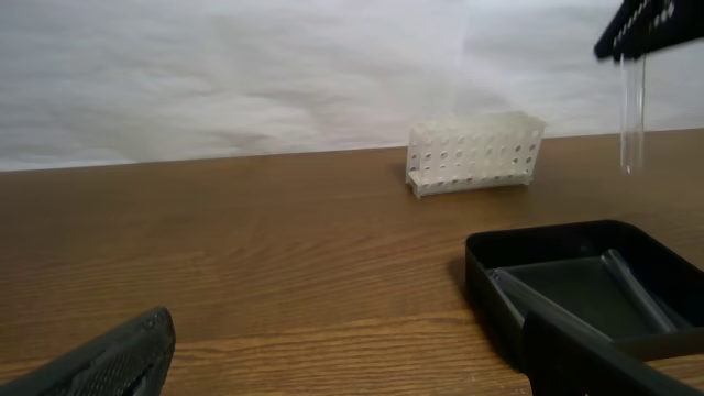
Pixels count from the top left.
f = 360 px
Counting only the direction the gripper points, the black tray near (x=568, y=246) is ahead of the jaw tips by 0.250 m.
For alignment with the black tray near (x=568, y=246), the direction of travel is right.
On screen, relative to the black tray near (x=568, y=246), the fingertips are lower.
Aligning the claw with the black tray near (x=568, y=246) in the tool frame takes 0.216 m right and 0.135 m down.
